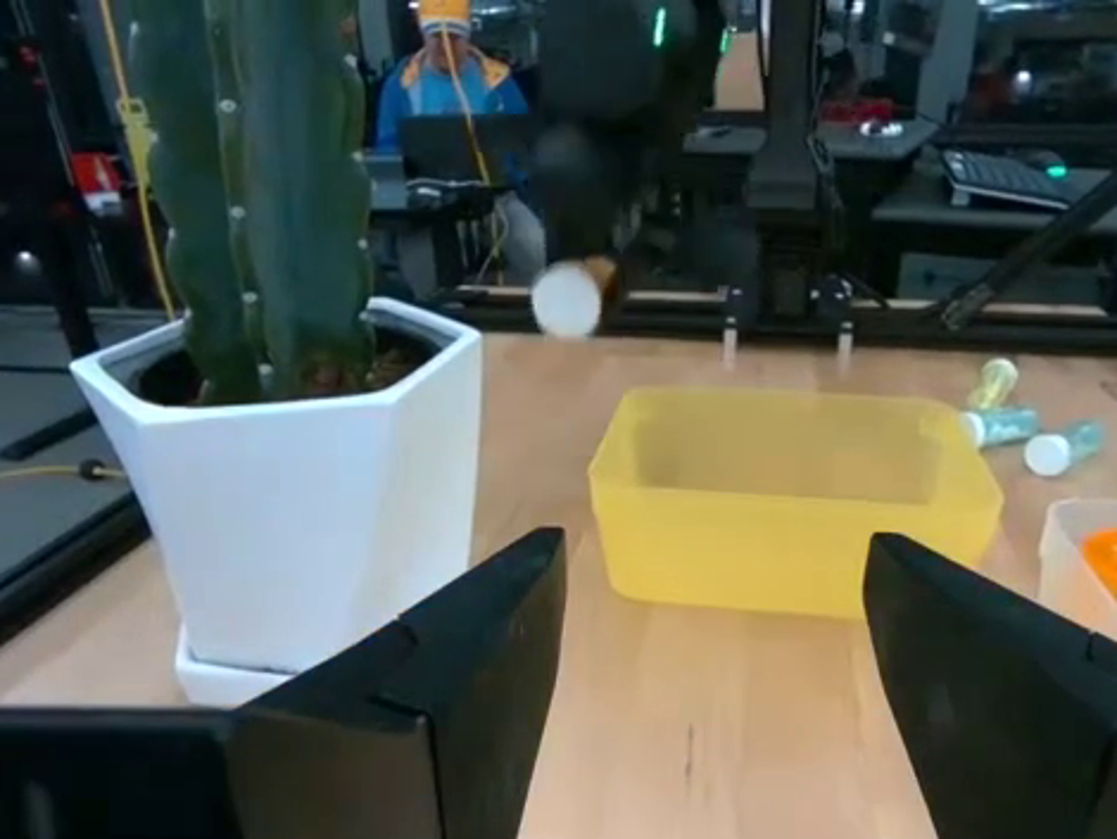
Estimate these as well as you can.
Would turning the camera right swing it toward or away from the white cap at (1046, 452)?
toward

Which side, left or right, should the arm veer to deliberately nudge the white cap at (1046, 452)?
right

